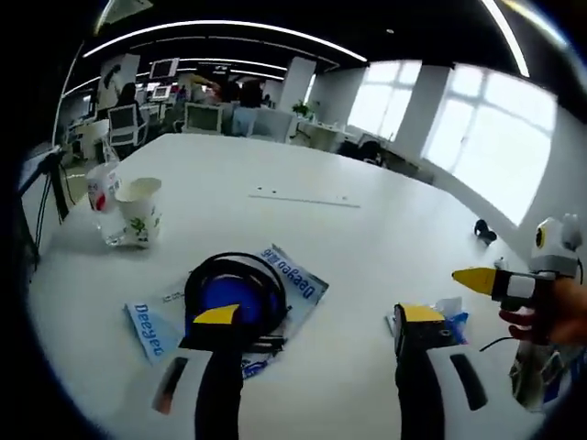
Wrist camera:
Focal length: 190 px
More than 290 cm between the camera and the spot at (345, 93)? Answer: yes
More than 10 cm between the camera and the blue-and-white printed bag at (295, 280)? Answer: yes
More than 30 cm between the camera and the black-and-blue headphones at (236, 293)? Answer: no
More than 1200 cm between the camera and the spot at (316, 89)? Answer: no
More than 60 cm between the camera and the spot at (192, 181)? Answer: no
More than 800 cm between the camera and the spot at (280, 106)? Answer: no
